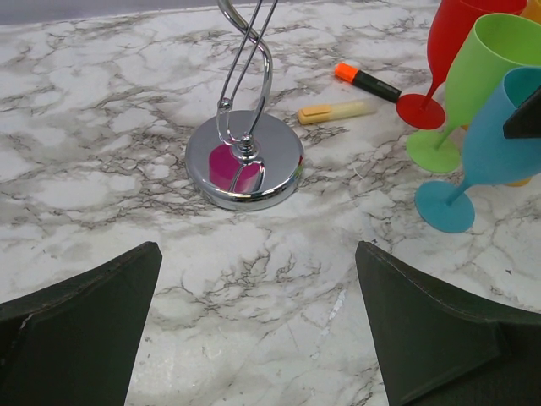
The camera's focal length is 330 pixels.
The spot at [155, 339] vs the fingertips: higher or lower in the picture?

Lower

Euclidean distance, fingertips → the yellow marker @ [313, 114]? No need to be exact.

About 34 centimetres

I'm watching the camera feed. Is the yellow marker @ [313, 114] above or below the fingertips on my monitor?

Above

